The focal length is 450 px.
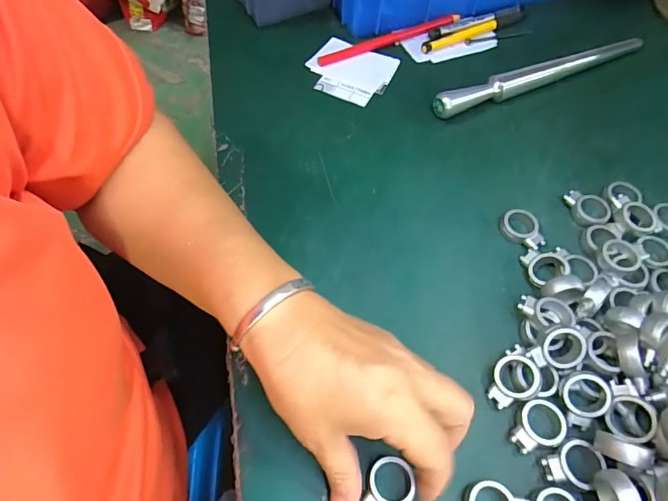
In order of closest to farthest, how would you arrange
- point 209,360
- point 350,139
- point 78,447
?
point 78,447
point 350,139
point 209,360

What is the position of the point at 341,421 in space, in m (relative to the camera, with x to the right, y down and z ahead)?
(0.003, 0.082, 0.219)

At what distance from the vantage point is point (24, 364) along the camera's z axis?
16.5cm

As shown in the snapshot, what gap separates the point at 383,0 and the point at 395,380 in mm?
395

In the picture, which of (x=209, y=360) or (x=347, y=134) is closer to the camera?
(x=347, y=134)

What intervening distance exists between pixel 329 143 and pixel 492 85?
0.16m

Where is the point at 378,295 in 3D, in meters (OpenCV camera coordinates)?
(0.032, 0.032, 0.330)

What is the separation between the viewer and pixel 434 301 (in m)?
0.33

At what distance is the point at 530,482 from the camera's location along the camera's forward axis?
0.27 meters

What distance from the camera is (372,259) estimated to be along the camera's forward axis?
34.2cm

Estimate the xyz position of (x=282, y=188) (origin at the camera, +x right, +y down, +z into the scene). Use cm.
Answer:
(-4.2, -5.1, 36.3)

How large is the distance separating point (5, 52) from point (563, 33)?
1.580 feet

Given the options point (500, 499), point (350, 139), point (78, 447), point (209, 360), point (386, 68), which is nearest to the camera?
point (78, 447)

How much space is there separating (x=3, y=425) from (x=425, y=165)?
1.075ft

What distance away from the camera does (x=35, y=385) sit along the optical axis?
0.17 metres

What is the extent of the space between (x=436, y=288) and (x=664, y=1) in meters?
0.41

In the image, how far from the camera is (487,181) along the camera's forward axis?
37.6 cm

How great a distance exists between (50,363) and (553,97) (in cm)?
44.8

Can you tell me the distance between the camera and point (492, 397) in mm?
287

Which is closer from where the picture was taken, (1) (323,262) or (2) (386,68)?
(1) (323,262)

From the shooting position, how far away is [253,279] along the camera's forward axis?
0.23 m

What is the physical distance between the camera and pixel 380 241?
0.35 m
